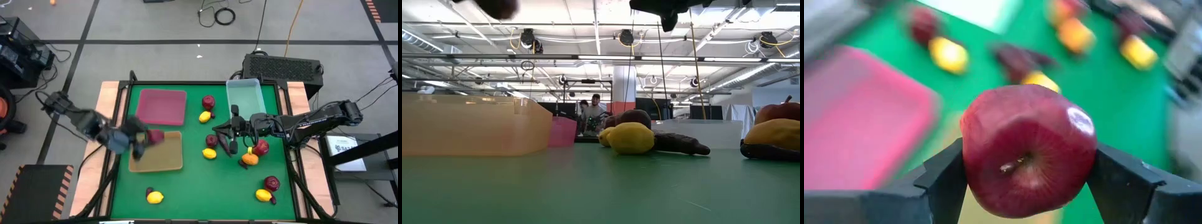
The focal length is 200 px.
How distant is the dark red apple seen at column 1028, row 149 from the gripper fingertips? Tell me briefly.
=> Something like 1.3 in.
